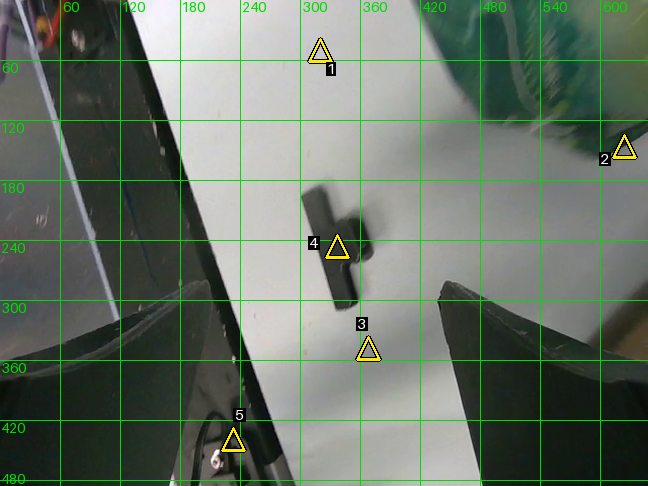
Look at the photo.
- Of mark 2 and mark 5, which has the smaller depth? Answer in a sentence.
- Mark 2 is in front.
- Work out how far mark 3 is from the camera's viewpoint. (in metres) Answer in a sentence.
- That's 0.321 metres.
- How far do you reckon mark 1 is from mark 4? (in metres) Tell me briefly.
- About 0.163 metres, straight-line.
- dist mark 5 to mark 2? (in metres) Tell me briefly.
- roughly 0.388 metres
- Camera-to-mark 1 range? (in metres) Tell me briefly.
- 0.326 metres from the camera.
